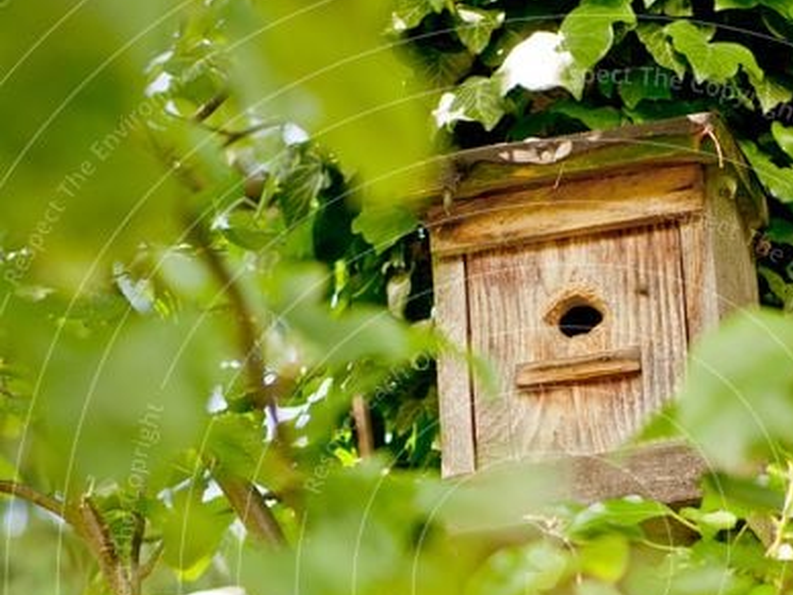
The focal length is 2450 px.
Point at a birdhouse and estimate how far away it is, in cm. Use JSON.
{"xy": [587, 295], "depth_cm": 202.1}
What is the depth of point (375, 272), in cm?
222.2
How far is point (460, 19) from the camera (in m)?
2.110
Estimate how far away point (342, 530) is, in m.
1.100
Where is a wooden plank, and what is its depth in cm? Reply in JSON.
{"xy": [593, 152], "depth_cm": 199.7}
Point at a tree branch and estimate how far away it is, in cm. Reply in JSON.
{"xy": [119, 587], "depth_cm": 137.9}
